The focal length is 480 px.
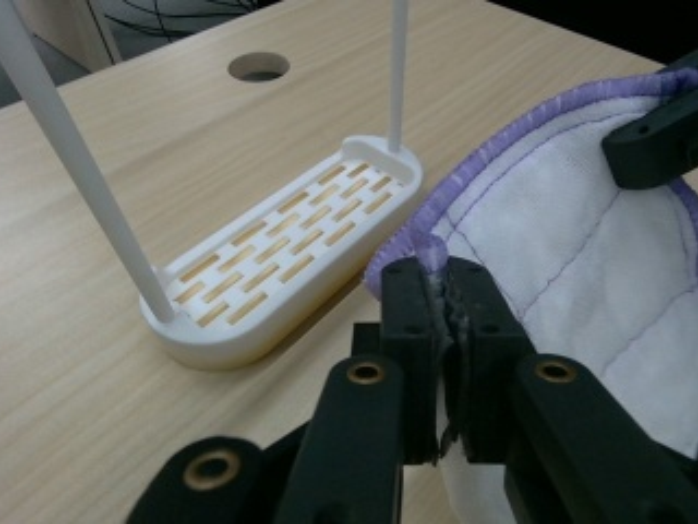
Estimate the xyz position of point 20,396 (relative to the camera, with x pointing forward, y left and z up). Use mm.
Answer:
(215, 140, -57)

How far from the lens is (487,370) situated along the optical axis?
0.072 meters

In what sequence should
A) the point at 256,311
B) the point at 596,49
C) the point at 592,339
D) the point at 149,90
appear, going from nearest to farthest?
the point at 592,339, the point at 256,311, the point at 149,90, the point at 596,49

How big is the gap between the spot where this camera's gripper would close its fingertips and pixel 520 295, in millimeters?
24

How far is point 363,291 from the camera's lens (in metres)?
0.246

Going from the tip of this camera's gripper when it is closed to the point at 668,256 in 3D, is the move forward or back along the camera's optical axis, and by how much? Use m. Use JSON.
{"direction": "forward", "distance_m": 0.040}

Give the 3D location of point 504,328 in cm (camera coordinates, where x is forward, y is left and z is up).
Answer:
(7.3, -2.5, -1.1)

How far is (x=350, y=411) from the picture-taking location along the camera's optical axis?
0.199 feet

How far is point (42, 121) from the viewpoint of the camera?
0.129m

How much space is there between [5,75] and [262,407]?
73.92 inches

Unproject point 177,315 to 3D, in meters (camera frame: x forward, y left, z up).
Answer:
(0.208, 0.072, -0.023)

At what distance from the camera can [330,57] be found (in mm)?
405

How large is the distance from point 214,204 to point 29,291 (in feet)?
0.334

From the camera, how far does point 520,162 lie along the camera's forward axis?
0.122 meters

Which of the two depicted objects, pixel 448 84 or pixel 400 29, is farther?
pixel 448 84

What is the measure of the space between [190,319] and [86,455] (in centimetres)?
6.5

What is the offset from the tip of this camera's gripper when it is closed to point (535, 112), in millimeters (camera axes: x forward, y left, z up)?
(17, -32, 50)

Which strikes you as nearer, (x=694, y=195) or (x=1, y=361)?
(x=694, y=195)

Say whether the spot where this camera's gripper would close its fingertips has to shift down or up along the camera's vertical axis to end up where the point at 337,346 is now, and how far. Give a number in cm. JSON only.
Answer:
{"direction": "down", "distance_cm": 3.2}

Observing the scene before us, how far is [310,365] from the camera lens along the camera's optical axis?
22.0cm

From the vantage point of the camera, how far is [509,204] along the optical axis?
120mm

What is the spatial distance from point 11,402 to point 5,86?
1.759 meters

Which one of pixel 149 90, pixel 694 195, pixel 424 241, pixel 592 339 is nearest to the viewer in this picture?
pixel 424 241

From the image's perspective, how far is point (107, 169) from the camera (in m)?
0.313

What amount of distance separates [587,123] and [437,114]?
8.91 inches

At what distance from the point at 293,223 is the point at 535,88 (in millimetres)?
245

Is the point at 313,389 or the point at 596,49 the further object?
the point at 596,49
